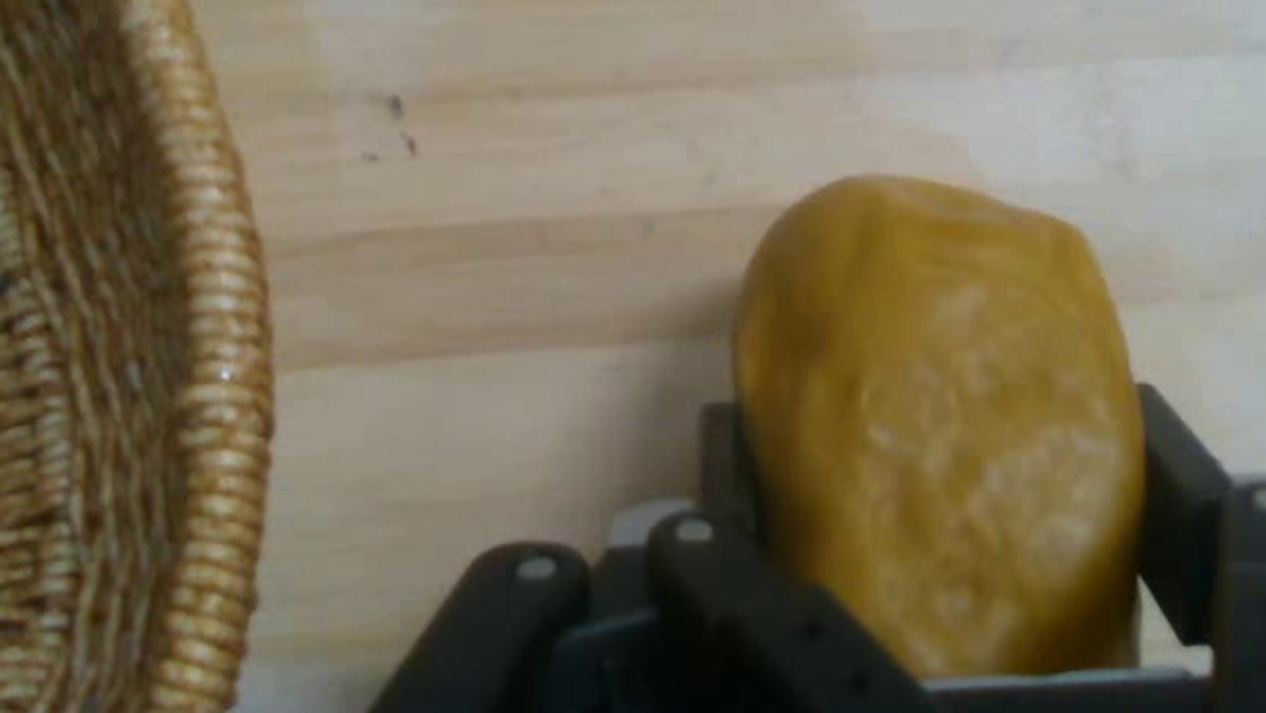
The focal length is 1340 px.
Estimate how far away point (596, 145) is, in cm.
24.7
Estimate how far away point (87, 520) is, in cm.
21.3
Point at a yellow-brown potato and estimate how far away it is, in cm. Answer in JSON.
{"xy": [940, 409], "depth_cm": 15.5}
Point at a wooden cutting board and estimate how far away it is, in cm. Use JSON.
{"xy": [751, 1], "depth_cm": 25.8}
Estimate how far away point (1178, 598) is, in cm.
15.2
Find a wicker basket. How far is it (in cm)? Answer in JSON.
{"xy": [129, 378], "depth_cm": 21.5}
